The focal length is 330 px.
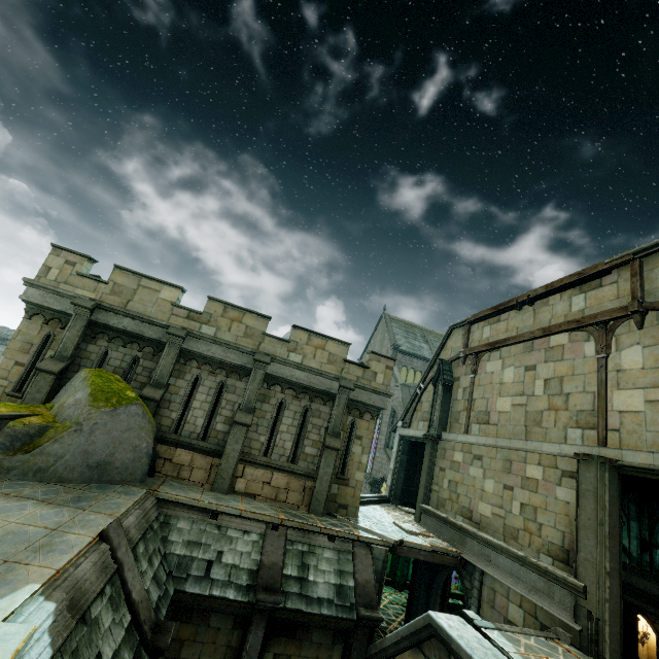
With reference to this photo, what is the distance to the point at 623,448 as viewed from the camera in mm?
8734

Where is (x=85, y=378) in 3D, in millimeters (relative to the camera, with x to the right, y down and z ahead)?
(-7425, 1491, 10047)

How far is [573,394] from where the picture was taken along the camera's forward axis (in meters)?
10.5

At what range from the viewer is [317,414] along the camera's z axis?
1320 cm

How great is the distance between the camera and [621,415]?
9.04 m

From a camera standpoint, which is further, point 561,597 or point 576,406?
point 576,406

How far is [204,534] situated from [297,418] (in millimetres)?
4828

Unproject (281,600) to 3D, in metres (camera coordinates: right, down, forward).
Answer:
(-1.24, 7.05, 8.56)

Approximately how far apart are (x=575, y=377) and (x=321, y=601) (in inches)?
405

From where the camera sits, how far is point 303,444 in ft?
41.9

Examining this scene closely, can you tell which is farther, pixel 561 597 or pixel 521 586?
pixel 521 586

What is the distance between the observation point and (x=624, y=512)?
1889cm

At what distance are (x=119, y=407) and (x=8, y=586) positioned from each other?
5.94m

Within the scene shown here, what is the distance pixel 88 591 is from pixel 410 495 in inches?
699

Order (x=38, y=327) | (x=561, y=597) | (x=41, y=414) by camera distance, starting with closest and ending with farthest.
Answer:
(x=561, y=597)
(x=41, y=414)
(x=38, y=327)

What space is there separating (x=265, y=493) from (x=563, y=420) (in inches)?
406

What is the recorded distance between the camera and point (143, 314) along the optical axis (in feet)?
39.4

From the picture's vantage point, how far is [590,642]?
7512 mm

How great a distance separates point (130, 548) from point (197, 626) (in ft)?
13.1

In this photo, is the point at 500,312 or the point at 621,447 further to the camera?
the point at 500,312

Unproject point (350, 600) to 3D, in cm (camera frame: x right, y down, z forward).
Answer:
(61, 784, 952)

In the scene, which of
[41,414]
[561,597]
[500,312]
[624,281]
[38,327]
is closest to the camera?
[561,597]

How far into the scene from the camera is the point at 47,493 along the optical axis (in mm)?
7348
